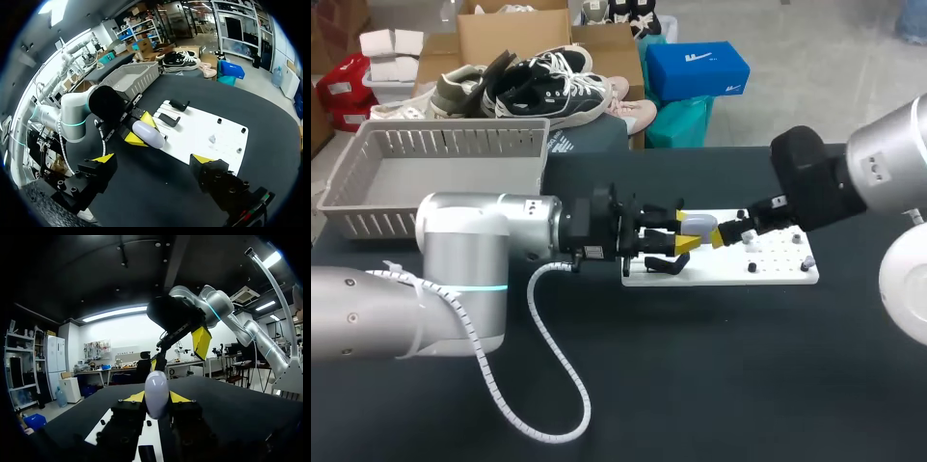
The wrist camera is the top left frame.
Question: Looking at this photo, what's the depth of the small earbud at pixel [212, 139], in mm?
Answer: Depth: 189 mm.

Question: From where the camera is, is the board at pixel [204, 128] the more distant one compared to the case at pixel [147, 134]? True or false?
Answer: true

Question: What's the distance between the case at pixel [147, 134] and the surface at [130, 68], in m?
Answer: It's about 0.608 m.

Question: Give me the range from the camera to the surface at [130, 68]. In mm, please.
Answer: Estimated at 604 mm.

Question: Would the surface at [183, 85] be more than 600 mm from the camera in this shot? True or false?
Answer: false

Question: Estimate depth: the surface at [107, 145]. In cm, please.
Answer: Its depth is about 33.6 cm.

